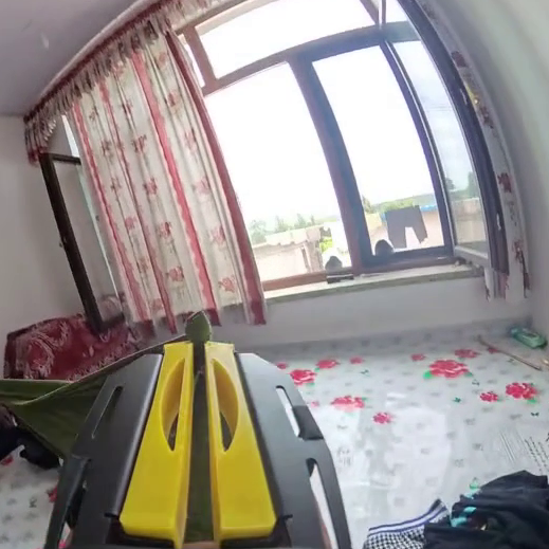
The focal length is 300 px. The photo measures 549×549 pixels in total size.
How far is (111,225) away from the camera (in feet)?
5.566

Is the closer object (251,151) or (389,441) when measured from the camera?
(389,441)

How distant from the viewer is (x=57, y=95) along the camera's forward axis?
5.242 feet

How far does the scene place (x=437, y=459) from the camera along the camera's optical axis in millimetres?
651

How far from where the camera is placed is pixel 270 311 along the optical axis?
1596 millimetres

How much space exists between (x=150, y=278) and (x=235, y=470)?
1.804 m

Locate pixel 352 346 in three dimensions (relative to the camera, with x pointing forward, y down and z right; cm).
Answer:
(148.9, 34.1, 40.5)

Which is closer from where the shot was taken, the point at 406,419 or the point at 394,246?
the point at 406,419

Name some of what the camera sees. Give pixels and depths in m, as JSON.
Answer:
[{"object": "bed", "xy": [417, 425], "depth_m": 0.811}]

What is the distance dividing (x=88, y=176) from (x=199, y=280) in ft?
3.411

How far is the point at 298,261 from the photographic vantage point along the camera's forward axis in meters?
1.744

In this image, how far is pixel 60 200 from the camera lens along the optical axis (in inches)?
59.00

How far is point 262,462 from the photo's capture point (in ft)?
0.211

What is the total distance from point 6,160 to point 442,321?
295.0 cm

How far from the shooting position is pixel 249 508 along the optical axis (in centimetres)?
5.2

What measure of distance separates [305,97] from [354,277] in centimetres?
100.7

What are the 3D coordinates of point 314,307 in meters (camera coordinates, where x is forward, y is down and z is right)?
(1.544, 0.160, 0.207)
